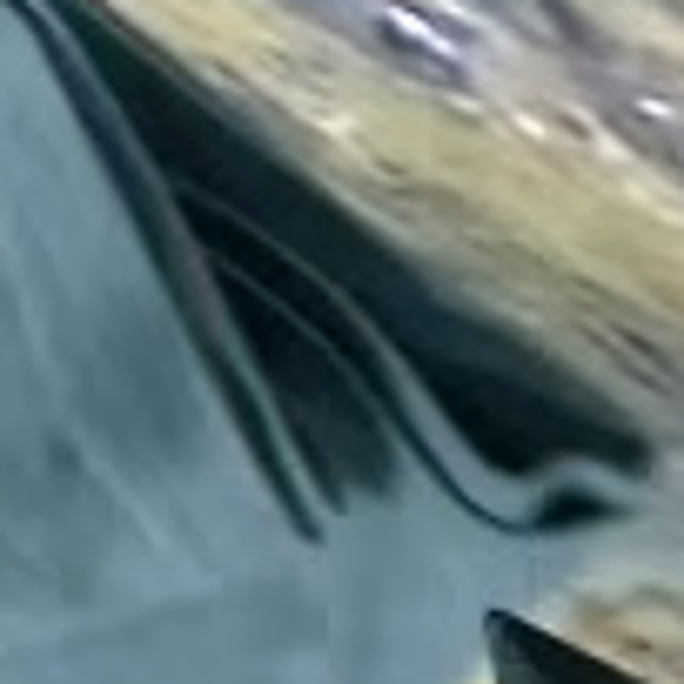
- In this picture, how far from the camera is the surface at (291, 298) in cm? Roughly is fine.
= 22
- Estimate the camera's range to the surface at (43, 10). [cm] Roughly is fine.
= 21
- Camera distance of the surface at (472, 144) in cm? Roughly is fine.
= 20
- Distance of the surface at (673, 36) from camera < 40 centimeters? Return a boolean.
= true
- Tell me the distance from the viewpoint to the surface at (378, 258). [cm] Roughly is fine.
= 21
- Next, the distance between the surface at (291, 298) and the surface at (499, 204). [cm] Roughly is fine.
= 3
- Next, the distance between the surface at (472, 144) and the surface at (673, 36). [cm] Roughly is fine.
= 3
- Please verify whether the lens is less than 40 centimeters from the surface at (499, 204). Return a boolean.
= true
